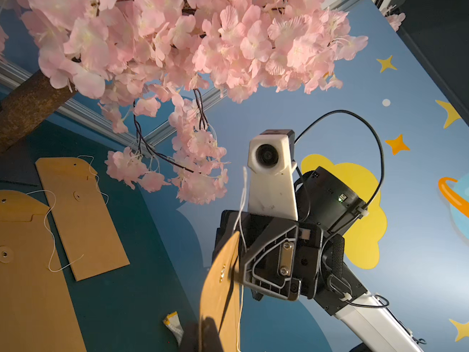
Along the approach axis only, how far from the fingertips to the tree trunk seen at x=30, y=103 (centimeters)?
30.1 centimeters

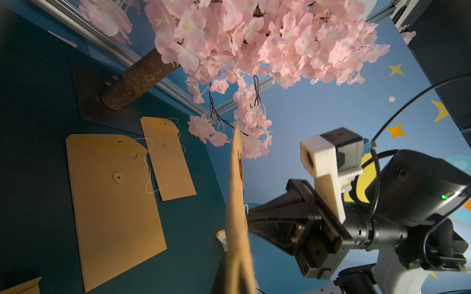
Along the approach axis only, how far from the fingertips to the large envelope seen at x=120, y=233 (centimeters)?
15.4 centimeters

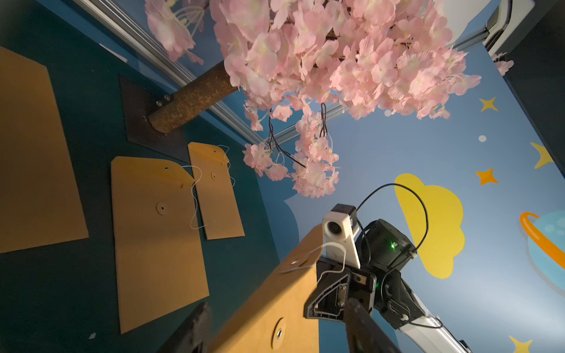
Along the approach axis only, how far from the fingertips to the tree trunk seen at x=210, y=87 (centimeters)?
33.9 centimeters

